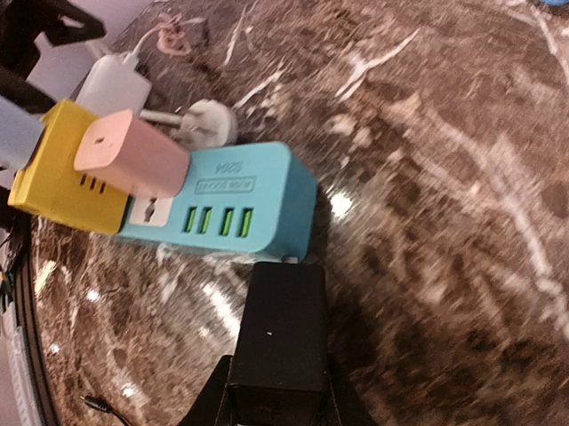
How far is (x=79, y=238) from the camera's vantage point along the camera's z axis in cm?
24.3

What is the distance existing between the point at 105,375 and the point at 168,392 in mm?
159

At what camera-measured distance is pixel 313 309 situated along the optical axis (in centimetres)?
8.8

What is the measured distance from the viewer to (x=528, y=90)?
10.7 cm

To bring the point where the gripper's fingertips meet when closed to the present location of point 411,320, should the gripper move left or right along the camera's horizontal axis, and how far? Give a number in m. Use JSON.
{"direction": "right", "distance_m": 0.053}

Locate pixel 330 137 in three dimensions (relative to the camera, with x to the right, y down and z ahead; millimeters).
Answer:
(28, -40, 152)

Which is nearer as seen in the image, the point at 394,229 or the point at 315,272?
the point at 315,272

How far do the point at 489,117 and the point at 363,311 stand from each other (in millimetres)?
108

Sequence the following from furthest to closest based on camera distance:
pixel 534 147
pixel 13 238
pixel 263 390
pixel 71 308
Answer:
pixel 13 238
pixel 71 308
pixel 534 147
pixel 263 390

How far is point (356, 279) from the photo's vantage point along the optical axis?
123 millimetres

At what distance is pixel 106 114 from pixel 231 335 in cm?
14.5

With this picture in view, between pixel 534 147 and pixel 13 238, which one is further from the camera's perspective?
pixel 13 238

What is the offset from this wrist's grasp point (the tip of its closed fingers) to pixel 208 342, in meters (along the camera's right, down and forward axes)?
(-0.035, 0.014, 0.052)

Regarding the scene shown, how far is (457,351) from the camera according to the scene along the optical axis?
0.094 meters

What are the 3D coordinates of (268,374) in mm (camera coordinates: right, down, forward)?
(-2, 40, 69)

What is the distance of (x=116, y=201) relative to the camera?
0.507ft

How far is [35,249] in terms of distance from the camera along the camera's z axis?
0.979 ft

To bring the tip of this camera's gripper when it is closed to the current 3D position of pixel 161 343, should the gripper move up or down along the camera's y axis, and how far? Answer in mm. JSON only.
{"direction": "down", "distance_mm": 24}

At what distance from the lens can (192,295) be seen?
16.0 cm

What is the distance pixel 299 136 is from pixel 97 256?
184 mm

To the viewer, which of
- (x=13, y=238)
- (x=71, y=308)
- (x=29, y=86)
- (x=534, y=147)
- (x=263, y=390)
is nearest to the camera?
(x=263, y=390)

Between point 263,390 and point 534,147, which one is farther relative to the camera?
point 534,147

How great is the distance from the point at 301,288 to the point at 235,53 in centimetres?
20.1

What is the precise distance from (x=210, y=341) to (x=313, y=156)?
0.109m

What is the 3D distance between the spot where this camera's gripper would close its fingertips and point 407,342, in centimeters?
5.2

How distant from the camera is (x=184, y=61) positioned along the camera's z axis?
0.255 metres

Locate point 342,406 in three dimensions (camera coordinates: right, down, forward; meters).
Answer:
(0.016, 0.046, 0.062)
